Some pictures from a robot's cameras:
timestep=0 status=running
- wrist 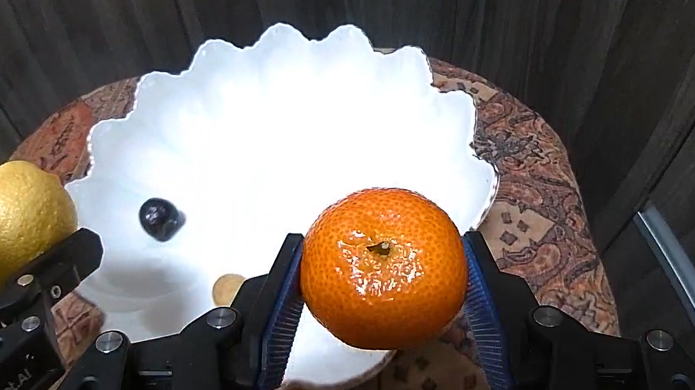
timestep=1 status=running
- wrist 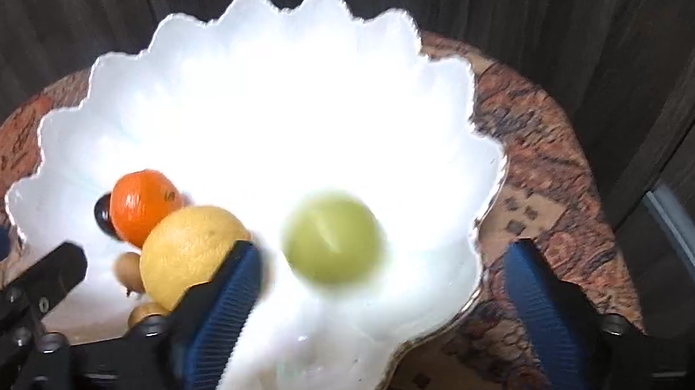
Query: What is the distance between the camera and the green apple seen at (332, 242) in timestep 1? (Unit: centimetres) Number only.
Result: 18.1
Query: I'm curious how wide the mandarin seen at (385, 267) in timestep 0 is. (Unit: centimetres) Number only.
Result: 4.3
